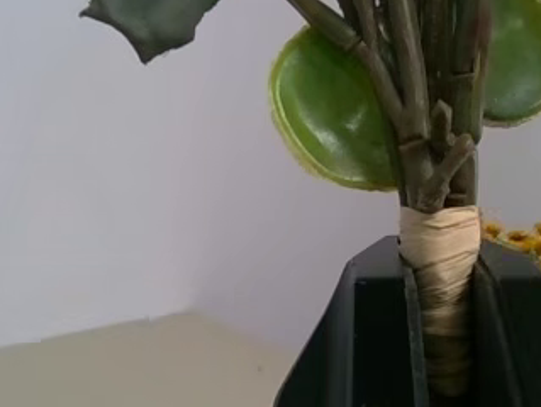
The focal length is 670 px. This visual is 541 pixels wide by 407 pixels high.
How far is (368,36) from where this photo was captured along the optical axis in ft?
0.27

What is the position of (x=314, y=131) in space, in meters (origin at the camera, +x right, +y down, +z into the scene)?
(0.006, -0.009, 0.086)

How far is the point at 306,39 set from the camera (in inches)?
3.53

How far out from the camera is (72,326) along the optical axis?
2.466 ft

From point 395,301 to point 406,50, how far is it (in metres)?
0.03

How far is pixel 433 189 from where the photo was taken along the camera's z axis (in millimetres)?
83

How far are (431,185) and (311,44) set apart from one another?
0.03 metres

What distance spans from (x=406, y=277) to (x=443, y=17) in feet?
0.10

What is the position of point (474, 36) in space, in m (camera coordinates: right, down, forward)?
(0.024, -0.020, 0.078)

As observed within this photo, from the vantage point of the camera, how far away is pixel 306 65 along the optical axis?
3.48 inches

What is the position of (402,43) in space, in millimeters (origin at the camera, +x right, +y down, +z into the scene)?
(16, -19, 78)

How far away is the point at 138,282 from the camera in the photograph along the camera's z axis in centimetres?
82.3

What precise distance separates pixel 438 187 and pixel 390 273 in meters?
0.01

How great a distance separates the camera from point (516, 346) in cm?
6.6

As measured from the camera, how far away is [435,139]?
81mm

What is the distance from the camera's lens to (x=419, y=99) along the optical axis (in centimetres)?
7.8
